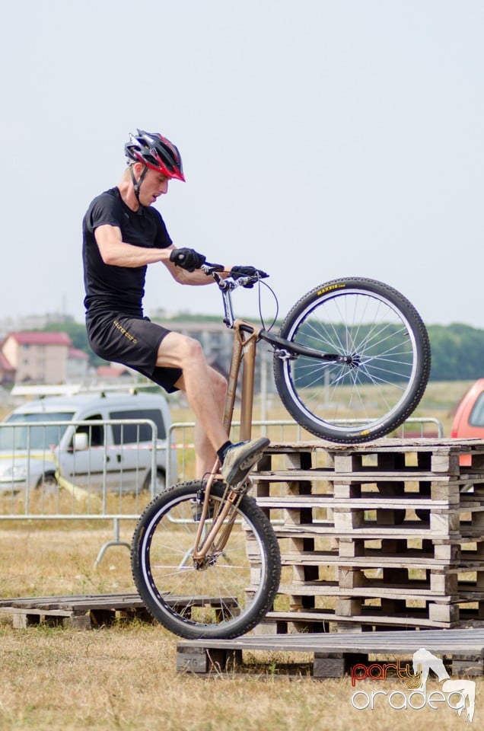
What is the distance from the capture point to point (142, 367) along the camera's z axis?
602 centimetres

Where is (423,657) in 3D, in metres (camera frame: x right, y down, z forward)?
(0.89, 1.42, 5.37)

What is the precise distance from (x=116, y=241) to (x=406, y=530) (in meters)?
2.59

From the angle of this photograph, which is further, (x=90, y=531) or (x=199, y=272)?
(x=90, y=531)

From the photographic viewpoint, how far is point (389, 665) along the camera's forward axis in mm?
6062

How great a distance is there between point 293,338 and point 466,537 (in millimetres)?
1849

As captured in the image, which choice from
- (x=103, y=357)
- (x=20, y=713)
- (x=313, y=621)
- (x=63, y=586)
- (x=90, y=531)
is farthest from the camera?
(x=90, y=531)

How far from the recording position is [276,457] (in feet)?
66.1

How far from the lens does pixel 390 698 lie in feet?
16.8

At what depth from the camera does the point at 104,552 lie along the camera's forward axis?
12.1 metres

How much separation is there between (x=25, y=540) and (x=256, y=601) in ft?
30.6

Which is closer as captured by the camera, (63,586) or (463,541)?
(463,541)

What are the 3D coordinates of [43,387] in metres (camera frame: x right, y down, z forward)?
(-3.96, 0.43, 21.98)

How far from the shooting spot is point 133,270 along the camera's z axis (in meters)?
6.28

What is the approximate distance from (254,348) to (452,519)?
5.69 ft

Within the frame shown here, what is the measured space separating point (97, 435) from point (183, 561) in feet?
44.1

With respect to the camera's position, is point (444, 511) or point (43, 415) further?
point (43, 415)

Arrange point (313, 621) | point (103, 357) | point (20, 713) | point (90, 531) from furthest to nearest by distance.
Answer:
point (90, 531), point (313, 621), point (103, 357), point (20, 713)

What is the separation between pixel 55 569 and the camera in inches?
463

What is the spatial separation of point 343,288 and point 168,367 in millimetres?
1086

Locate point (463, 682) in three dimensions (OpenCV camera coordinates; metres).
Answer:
(1.05, 1.50, 5.22)

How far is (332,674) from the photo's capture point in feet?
18.9

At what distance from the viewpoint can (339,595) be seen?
7086 millimetres
